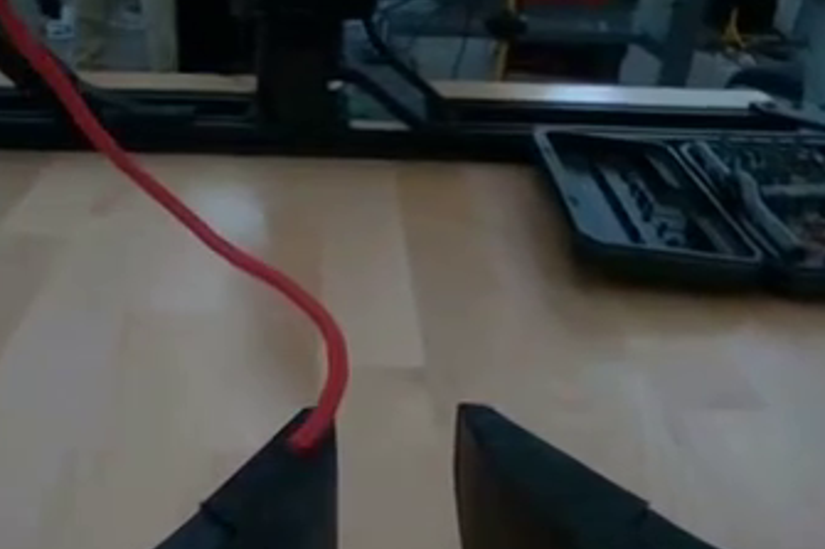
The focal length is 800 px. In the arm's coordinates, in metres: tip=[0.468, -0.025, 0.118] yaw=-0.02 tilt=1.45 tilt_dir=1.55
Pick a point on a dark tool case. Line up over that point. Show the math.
Dark tool case: pixel (747, 203)
Where the gripper would land: below the picture
Gap right in the picture ≈ 0.212 m
Gap up in the picture ≈ 0.300 m
Picture right, in the arm's axes = (cos(yaw), sin(yaw)) = (cos(-0.02), sin(-0.02)) = (1.000, -0.020)
Picture up, in the arm's axes = (-sin(yaw), cos(yaw)) = (0.020, 1.000)
Move = gap right · picture right + gap up · picture up = 0.212 · (1.000, -0.020) + 0.300 · (0.020, 1.000) = (0.218, 0.296) m
Goal = tip + move = (0.468, -0.025) + (0.218, 0.296) = (0.686, 0.271) m
Length of the move = √(0.218² + 0.296²) = 0.368 m
Lined up already (within 0.02 m)? 0.368 ≥ 0.02, so no
